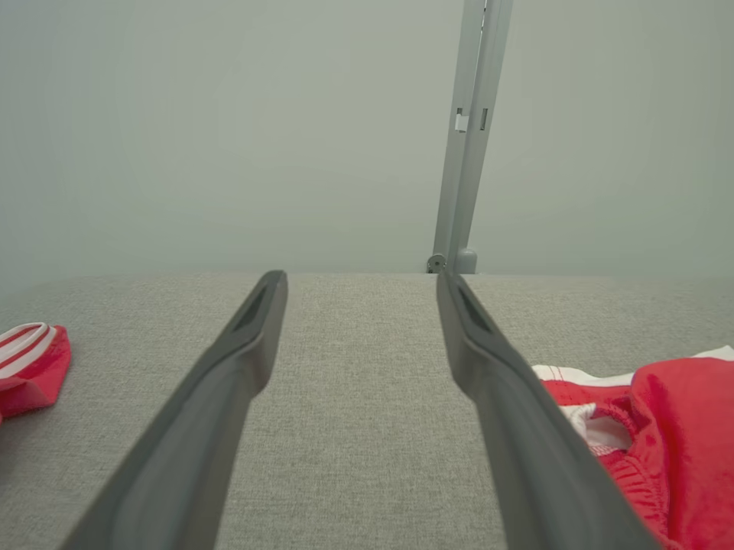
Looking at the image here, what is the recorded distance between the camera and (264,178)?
62.5 cm

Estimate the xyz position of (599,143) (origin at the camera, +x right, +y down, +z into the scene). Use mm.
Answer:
(397, -226, 645)

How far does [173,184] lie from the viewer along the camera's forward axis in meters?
0.619

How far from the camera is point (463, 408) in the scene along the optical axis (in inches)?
9.49

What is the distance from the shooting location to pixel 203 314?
321 mm

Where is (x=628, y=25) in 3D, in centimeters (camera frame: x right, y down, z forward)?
(39.6, -37.8, 55.6)

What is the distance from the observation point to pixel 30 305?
33.4 centimetres

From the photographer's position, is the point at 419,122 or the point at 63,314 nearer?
the point at 63,314

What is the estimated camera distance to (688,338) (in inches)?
12.47

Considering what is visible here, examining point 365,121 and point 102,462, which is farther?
point 365,121

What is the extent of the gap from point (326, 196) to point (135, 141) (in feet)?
1.055

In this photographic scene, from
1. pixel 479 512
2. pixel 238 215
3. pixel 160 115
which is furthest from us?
pixel 238 215

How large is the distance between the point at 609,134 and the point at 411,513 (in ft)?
2.281

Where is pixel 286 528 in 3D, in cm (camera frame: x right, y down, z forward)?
(-3.8, 12.0, 17.7)

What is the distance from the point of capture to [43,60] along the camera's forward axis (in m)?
0.507

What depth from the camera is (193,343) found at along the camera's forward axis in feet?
0.935

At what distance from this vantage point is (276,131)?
589mm

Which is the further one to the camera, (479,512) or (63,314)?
(63,314)

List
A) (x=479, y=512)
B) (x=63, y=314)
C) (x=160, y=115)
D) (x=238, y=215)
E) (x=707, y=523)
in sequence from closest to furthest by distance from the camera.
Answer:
(x=707, y=523), (x=479, y=512), (x=63, y=314), (x=160, y=115), (x=238, y=215)

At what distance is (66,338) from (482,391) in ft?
1.028

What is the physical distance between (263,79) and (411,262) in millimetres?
405

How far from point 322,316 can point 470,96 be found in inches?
18.25

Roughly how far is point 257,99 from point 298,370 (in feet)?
1.533
